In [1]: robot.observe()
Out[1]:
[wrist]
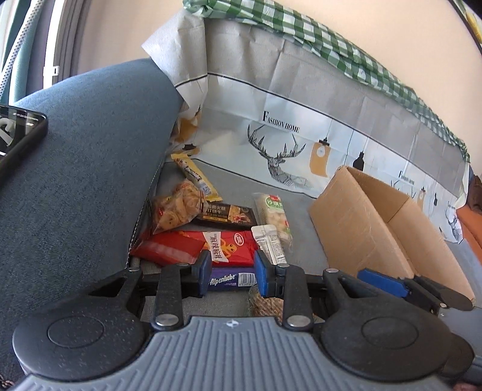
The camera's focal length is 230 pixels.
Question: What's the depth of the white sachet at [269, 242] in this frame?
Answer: 31.4 cm

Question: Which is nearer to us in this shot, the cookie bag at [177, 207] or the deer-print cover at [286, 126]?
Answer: the cookie bag

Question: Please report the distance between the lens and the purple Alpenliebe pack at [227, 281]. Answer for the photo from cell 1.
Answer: 25.0 cm

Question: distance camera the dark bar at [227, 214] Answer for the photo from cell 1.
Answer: 34.7 cm

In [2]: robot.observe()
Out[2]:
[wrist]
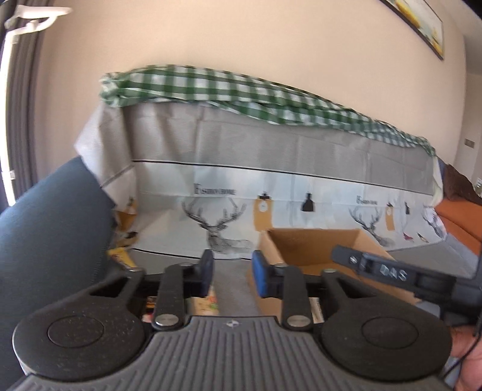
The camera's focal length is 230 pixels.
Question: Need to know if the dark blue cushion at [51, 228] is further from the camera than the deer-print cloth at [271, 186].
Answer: no

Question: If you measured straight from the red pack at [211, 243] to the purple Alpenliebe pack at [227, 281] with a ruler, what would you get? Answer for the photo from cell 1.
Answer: 6.6 cm

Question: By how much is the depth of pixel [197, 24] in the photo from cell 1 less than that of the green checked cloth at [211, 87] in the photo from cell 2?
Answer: 16.4 cm

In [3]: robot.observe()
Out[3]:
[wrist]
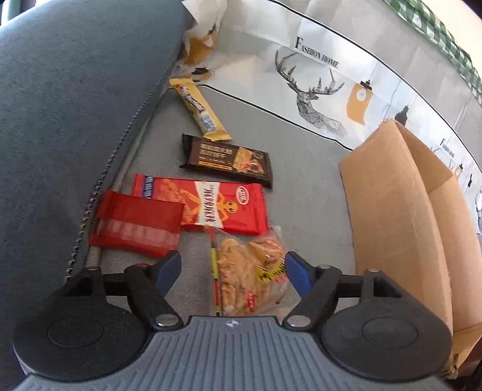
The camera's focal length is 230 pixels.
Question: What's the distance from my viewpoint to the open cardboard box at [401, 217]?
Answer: 21.0 cm

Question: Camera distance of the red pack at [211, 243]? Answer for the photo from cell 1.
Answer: 30.0 cm

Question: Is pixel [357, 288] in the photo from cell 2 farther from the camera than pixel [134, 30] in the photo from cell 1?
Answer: no

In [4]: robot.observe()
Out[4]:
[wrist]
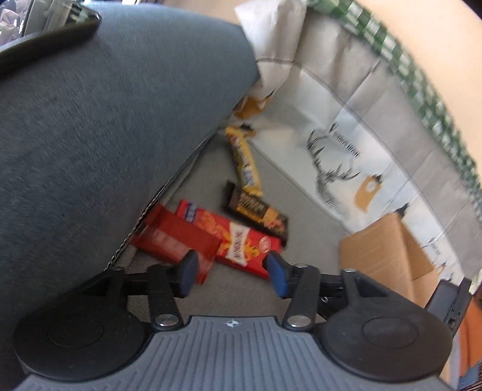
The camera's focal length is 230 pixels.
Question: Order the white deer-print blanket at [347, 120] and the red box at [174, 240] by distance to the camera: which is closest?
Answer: the red box

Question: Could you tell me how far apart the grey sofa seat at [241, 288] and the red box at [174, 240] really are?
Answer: 9.4 cm

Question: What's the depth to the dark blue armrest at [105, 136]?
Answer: 8.1 cm

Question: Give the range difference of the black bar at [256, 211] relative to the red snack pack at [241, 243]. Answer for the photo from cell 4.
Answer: 4.0 cm

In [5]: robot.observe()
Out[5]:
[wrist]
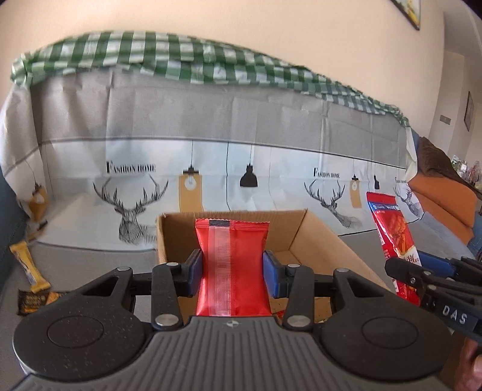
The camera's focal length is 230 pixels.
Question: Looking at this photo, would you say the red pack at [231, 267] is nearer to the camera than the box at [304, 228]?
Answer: yes

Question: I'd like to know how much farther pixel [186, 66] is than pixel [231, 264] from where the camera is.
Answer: 31.8 cm

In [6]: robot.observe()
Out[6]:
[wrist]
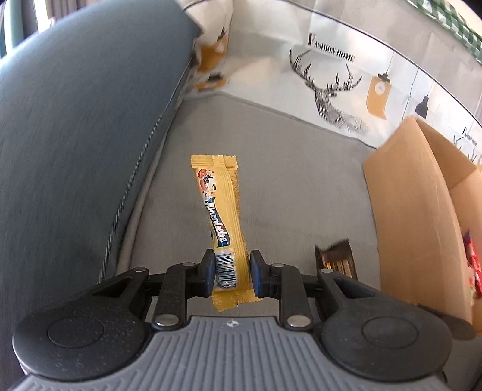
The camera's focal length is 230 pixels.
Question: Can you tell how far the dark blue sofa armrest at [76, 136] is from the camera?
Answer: 10.5 cm

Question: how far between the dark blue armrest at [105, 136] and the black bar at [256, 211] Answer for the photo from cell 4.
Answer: 23.9 cm

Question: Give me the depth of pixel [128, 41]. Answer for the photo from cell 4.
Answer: 9.4 cm

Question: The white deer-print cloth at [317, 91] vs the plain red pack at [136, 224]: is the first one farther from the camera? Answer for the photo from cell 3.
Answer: yes

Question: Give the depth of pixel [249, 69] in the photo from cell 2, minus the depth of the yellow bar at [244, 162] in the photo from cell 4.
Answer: 36.3 cm

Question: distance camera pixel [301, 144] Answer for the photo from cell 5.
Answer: 66.7 cm

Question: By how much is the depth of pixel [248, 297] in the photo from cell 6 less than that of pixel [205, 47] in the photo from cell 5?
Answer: 34.1 cm

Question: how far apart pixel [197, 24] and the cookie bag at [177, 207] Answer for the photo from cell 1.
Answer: 44.6 cm

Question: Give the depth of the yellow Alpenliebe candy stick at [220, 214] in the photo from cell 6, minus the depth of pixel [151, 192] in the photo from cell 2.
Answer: -42.8 cm

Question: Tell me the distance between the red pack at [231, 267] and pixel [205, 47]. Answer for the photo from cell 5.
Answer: 56.7 cm

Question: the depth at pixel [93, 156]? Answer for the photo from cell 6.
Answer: 12.2 cm

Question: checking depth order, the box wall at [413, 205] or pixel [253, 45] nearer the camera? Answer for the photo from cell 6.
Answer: the box wall at [413, 205]

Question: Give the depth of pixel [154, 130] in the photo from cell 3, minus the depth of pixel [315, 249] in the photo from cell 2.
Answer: -22.6 cm

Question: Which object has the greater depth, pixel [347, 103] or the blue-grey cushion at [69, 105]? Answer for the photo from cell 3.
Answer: pixel [347, 103]

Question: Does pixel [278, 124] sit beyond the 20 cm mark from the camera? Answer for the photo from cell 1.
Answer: yes

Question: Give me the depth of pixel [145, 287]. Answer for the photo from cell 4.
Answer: 8.7 cm

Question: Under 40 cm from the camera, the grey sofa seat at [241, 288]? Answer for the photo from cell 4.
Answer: yes

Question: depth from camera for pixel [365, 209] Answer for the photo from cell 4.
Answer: 56.2 cm

